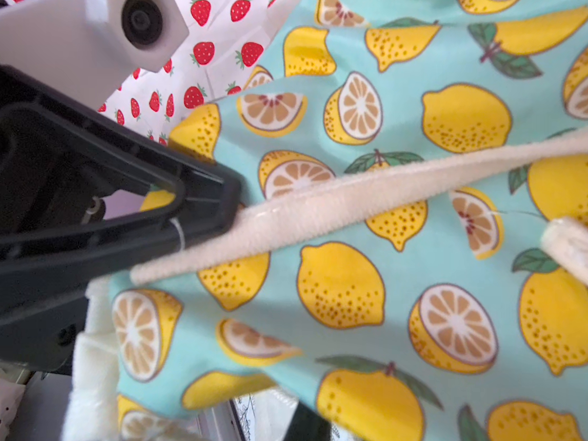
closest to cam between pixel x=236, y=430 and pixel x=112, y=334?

It's pixel x=112, y=334.

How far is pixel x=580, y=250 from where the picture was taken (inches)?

Close to 3.0 inches.

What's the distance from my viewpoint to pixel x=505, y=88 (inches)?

Close to 3.4 inches.

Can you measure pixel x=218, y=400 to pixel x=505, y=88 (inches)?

approx 4.1 inches

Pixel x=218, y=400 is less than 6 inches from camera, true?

Yes.

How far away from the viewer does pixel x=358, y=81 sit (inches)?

It's about 4.1 inches away.

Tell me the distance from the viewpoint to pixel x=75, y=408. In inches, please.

Its depth is about 3.8 inches.

